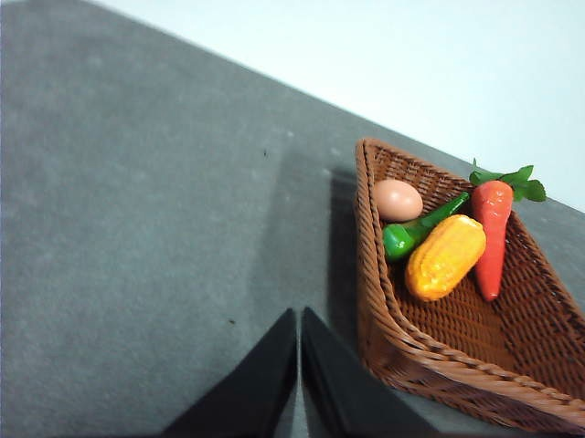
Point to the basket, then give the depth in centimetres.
(x=384, y=347), 25 cm
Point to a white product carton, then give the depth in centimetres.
white product carton not visible
